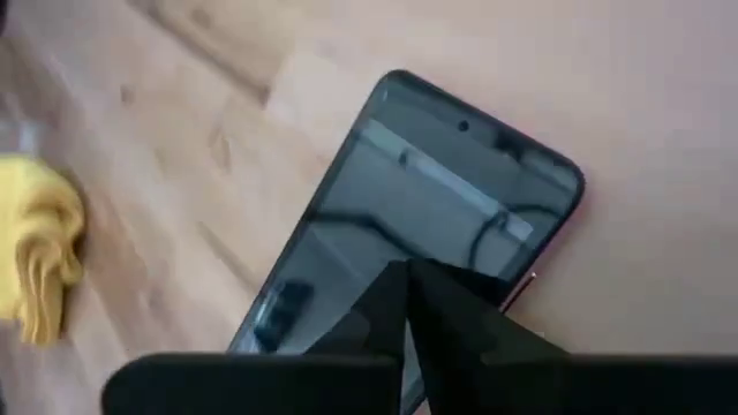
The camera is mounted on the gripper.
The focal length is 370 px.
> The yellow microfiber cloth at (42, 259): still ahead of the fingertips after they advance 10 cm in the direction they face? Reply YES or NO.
YES
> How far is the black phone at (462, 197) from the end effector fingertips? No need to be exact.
3 cm
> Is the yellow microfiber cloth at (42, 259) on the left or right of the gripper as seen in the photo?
left
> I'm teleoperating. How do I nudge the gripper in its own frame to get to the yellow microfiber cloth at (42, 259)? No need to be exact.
23 cm to the left, then 6 cm down, then 13 cm forward
